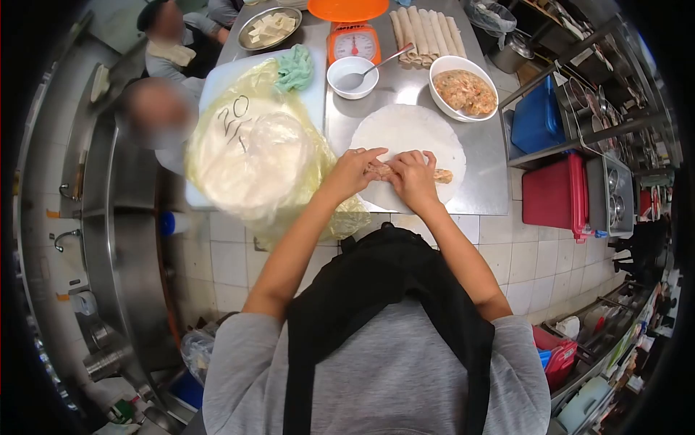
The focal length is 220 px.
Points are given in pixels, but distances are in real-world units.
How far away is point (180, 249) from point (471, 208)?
176.9 cm

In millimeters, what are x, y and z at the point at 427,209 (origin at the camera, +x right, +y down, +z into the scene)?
(132, -14, 366)

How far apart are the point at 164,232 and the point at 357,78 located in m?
1.475

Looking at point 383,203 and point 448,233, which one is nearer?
point 448,233

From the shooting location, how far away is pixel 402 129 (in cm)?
44.1

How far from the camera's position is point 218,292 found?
135.6 centimetres

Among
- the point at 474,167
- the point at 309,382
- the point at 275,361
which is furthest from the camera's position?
the point at 474,167

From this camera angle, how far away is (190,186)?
1.378 feet

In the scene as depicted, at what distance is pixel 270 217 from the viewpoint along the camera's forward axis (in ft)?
1.276

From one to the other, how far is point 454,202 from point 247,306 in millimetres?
440

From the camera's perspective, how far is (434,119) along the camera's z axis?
0.440 meters

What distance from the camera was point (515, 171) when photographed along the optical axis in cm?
124.6

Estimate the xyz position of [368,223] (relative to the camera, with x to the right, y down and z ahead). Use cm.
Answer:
(3.3, 1.0, 42.8)

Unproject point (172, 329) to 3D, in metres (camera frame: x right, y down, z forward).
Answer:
(-1.401, 0.874, 1.144)

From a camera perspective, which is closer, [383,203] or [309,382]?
[309,382]

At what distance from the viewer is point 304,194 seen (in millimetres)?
415

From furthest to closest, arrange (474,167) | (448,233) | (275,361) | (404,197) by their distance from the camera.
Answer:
(474,167), (404,197), (448,233), (275,361)

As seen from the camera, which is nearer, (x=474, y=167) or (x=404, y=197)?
(x=404, y=197)

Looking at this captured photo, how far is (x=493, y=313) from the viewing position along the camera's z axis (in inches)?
10.22

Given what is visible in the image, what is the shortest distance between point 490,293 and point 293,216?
37.4cm

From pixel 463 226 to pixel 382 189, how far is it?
1.089 metres

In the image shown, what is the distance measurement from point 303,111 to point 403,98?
88.2 centimetres

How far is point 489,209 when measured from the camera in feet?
1.448
